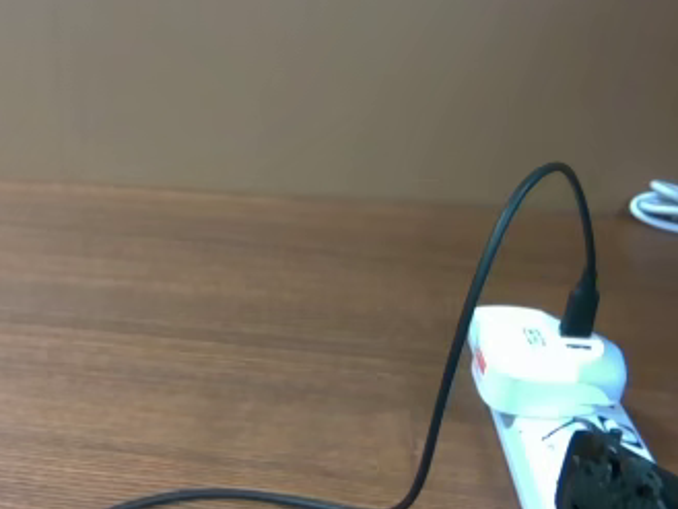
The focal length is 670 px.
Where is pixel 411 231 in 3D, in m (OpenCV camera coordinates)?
(0.060, -0.020, 0.594)

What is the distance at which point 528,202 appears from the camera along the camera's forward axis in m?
0.665

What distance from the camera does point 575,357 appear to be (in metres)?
0.357

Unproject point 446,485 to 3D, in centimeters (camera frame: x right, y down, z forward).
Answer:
(5.1, 11.4, 34.9)

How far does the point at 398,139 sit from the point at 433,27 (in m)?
0.103

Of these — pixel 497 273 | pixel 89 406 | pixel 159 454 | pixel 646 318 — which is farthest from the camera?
pixel 497 273

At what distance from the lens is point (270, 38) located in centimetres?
57.1

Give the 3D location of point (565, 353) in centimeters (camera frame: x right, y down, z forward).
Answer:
(11.1, 4.9, 35.9)

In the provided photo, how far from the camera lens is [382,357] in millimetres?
434

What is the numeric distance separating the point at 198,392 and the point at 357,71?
1.091 ft

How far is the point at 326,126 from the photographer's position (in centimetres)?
61.4

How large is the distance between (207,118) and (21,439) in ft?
1.150

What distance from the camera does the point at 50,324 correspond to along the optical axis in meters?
0.423

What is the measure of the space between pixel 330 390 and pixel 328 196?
28.0 centimetres

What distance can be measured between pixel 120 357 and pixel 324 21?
1.097 ft

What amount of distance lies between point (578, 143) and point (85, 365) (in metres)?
0.474

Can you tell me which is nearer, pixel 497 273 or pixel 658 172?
pixel 497 273

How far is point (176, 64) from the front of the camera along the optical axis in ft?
1.888

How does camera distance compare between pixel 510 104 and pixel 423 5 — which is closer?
pixel 423 5

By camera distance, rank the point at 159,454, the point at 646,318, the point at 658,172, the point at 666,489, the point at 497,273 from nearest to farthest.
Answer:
the point at 666,489 → the point at 159,454 → the point at 646,318 → the point at 497,273 → the point at 658,172

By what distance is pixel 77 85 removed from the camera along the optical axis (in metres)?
0.577

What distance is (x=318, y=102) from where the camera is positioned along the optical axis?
60.1 cm

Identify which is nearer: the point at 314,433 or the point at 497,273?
the point at 314,433
